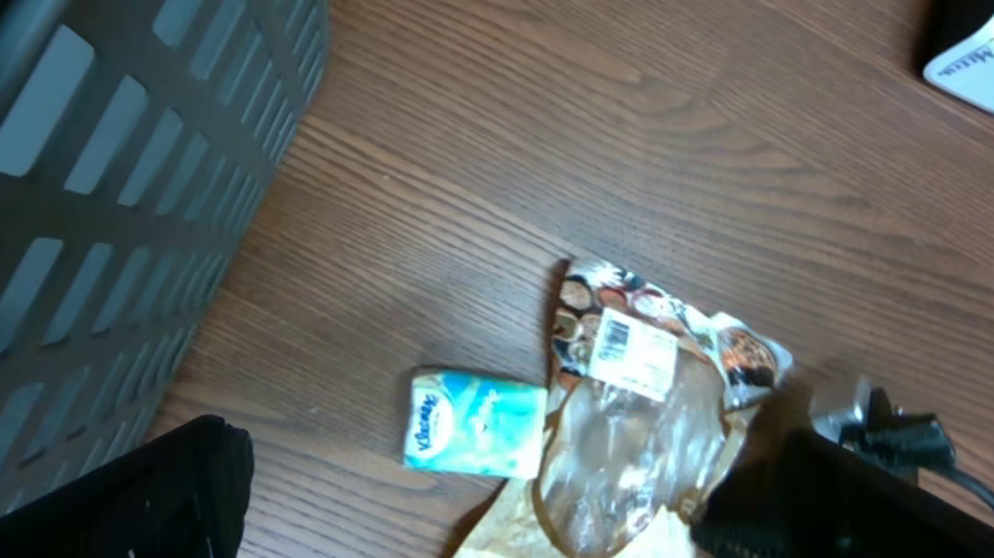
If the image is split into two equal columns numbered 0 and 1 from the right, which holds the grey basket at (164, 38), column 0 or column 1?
column 1
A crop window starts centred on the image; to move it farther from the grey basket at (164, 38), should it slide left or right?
right
